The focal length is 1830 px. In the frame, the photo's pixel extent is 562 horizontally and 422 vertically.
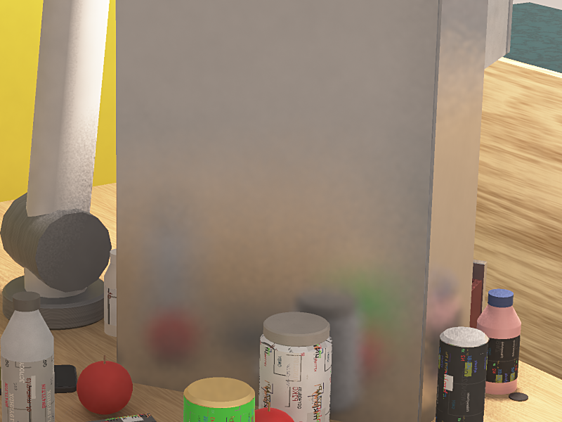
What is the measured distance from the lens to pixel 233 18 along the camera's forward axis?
6.618ft

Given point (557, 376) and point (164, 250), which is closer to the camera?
point (164, 250)

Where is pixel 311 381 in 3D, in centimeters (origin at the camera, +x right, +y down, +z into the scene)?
(3.4, 18.7, 201.5)

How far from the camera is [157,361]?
2.173 meters

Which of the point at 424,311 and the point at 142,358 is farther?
the point at 142,358

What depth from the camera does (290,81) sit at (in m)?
2.011

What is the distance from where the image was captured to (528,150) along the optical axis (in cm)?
263.8

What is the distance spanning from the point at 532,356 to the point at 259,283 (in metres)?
0.737

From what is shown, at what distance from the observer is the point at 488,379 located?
2183 millimetres

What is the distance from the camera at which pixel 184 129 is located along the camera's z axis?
2.077m

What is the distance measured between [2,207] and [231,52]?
0.929 metres

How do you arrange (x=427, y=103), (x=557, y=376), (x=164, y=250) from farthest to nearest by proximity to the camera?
(x=557, y=376) → (x=164, y=250) → (x=427, y=103)

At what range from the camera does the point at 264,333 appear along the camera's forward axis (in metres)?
2.026

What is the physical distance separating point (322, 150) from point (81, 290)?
1.671 ft

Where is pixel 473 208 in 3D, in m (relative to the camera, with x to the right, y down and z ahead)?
(0.227, -0.003, 2.153)

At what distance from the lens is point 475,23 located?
2053mm

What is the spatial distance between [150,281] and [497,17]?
1.697 ft
